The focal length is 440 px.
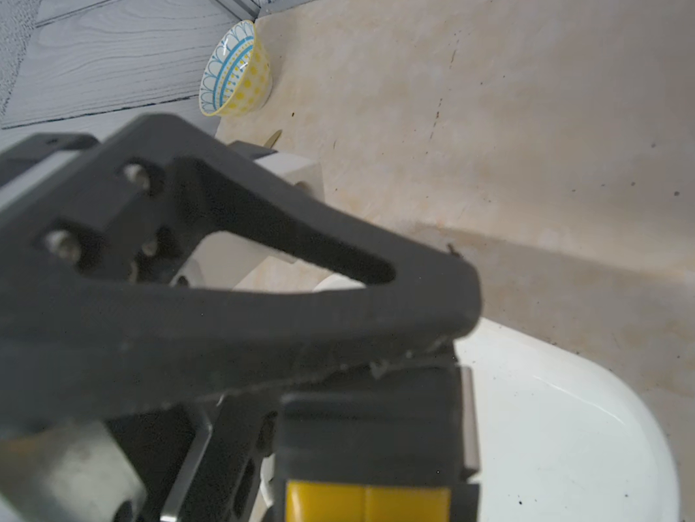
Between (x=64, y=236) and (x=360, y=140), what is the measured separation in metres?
0.39

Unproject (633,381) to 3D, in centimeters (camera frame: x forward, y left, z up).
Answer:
(23.0, -15.4, -6.1)

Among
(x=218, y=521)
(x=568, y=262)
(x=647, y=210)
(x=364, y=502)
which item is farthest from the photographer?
(x=568, y=262)

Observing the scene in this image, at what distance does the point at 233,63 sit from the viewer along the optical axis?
0.57 m

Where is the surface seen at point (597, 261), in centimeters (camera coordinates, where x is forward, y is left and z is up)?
(25.7, -15.0, 0.0)

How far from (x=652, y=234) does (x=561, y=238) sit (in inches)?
1.95

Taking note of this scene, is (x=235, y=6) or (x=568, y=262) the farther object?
(x=235, y=6)

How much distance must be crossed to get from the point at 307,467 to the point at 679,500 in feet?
0.75

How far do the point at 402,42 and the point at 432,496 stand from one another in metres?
0.43

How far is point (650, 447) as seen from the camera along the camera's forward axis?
0.714 feet

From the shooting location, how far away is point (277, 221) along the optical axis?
87 millimetres

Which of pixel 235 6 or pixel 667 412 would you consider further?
pixel 235 6

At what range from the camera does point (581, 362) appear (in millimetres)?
250

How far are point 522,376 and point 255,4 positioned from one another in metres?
0.64

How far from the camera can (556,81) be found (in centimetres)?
30.4

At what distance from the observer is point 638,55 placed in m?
0.27

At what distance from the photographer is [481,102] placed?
13.56 inches

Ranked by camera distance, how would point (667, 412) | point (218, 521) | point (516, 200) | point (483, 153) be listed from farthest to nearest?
1. point (483, 153)
2. point (516, 200)
3. point (667, 412)
4. point (218, 521)

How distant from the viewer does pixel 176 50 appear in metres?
0.64

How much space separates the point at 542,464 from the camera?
25.2 centimetres

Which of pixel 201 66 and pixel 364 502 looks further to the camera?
pixel 201 66

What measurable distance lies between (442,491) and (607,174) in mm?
260

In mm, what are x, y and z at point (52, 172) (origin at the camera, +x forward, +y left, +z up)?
(79, 51, 14)
